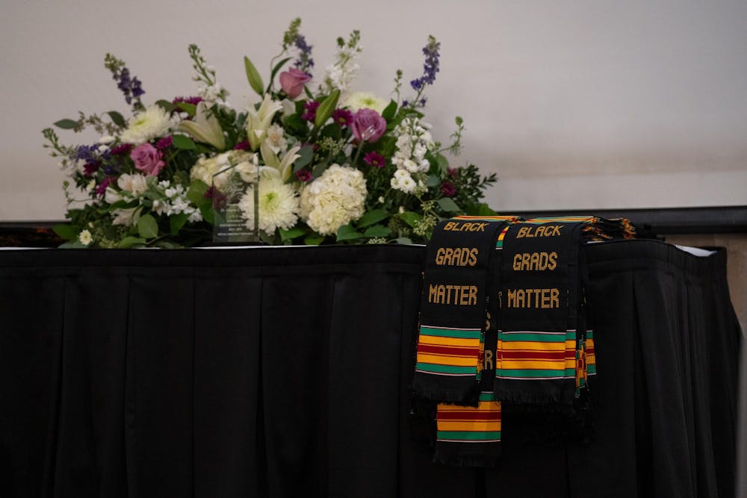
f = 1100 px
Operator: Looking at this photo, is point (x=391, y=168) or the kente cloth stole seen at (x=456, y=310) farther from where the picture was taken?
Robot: point (x=391, y=168)
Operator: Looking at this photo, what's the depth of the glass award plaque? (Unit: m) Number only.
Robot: 2.01
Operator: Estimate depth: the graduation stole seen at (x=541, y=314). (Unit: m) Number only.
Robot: 1.65
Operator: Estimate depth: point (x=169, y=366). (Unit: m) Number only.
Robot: 1.90
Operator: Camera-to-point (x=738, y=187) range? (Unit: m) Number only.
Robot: 2.33
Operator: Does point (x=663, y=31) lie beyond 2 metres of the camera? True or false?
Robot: True
